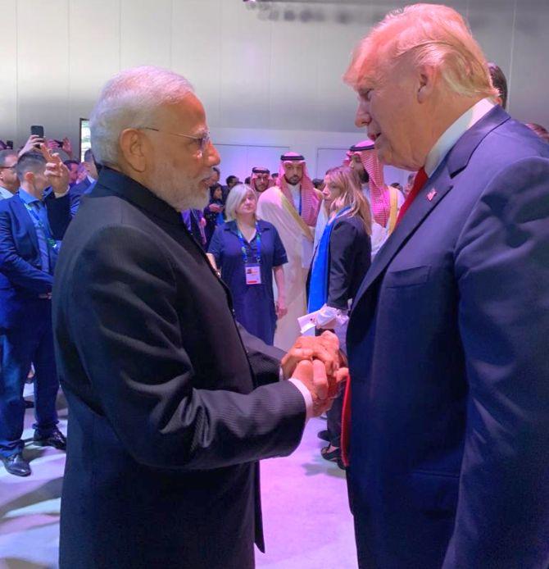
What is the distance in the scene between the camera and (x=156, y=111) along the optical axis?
1.28m

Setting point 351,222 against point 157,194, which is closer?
point 157,194

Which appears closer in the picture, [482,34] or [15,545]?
[15,545]

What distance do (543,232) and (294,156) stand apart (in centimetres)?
521

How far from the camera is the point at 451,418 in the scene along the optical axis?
101 centimetres

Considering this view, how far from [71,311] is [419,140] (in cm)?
73

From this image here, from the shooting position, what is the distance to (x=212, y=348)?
126 centimetres

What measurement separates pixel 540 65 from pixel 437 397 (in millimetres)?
11547

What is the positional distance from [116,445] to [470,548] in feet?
2.28

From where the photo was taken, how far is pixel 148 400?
1.08 meters

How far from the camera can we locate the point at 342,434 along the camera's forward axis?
4.19 ft

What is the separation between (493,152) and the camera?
3.18 feet

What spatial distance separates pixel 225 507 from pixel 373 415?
442 millimetres

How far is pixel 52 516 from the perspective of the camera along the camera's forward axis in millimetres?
3021

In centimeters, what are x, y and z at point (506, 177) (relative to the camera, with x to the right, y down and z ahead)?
(34, -16, 89)

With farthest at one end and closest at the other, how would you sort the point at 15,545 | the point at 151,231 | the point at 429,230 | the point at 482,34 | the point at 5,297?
the point at 482,34 → the point at 5,297 → the point at 15,545 → the point at 151,231 → the point at 429,230

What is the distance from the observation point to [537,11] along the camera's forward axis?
35.0ft

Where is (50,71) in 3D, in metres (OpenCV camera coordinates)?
(-3.98, -3.78, 10.62)

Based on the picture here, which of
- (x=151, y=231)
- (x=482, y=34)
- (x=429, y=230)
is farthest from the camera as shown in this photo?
(x=482, y=34)

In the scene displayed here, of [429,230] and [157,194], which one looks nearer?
[429,230]

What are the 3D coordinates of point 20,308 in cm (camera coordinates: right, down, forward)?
(-154, 15, 362)

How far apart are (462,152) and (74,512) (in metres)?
1.08

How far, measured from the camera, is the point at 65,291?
1174 millimetres
